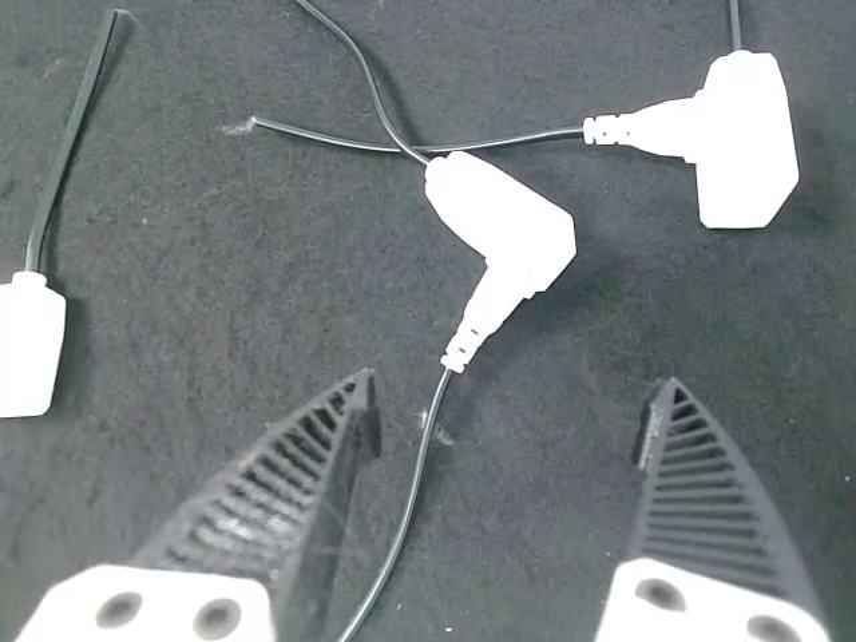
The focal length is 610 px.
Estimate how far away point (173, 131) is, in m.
0.264
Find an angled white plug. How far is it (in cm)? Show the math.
Position in the image: (732, 130)
Endpoints: (680, 99), (740, 228)
Size in the image = sqrt((740 - 680)^2 + (228 - 99)^2) = 142 px
Physical size ≈ 4.6 cm
Depth = focal length * physical size / size in the image = 610 * 4.6 / 142 = 19.8 cm
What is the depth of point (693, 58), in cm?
22.2
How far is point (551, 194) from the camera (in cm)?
21.9
